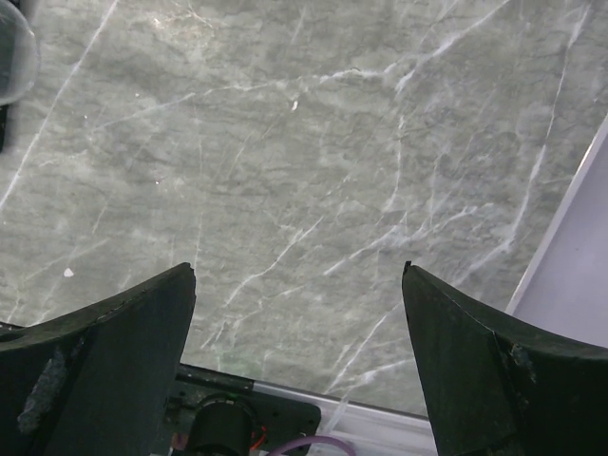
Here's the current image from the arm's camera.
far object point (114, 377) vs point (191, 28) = point (191, 28)
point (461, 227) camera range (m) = 0.35
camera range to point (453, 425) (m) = 0.09
